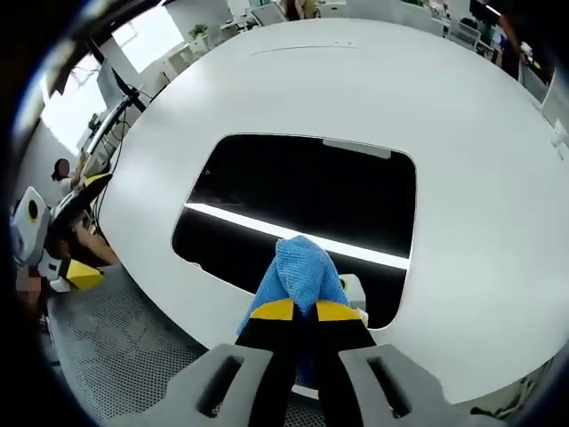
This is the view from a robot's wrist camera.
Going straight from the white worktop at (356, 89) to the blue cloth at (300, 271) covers 27.4 cm.
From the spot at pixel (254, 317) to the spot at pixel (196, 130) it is 31.0 cm.
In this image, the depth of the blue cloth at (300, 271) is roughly 10.1 cm.
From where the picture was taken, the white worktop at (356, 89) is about 22.8 cm away.
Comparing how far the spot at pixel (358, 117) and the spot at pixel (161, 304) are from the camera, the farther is the spot at pixel (358, 117).
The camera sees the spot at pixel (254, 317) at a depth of 8.1 cm.
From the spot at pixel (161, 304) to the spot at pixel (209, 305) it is 7.7 cm.
